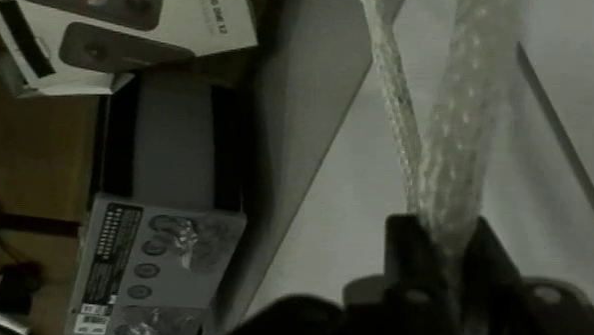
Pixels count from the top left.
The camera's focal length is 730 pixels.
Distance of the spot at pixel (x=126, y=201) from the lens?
about 0.643 meters
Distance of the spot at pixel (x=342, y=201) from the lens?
about 0.544 meters
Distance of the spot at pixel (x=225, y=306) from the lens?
about 0.825 meters
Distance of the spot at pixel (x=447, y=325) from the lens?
about 0.119 meters
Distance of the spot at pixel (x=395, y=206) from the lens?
about 0.461 meters
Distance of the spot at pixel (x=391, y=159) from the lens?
about 0.477 meters
